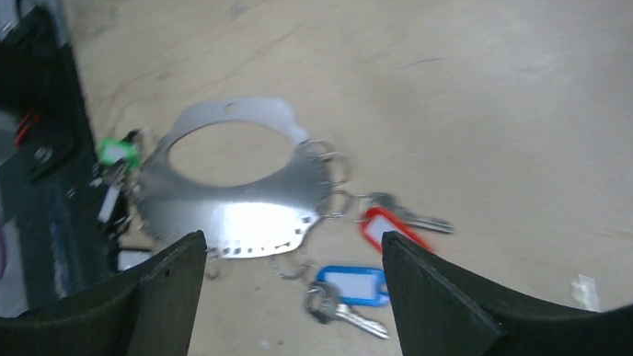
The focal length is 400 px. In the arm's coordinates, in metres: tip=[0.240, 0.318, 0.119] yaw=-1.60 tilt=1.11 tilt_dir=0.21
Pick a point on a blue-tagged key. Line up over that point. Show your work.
Blue-tagged key: at (361, 281)
Where the gripper would land: (369, 238)
Error right in the image ≈ -0.005 m
Error up in the image ≈ -0.024 m
Image right, in the arm's axes = (cos(yaw), sin(yaw)) = (cos(-1.60), sin(-1.60)) = (-0.029, -1.000)
Image up, in the arm's axes = (-sin(yaw), cos(yaw)) = (1.000, -0.029)
Move = error right × image right + error up × image up = -0.005 × (-0.029, -1.000) + (-0.024) × (1.000, -0.029) = (-0.024, 0.006) m
New position = tip + move = (0.240, 0.318) + (-0.024, 0.006) = (0.216, 0.324) m
Length of the move = √((-0.024)² + 0.006²) = 0.025 m
Already lined up (within 0.02 m)? 0.025 ≥ 0.02, so no
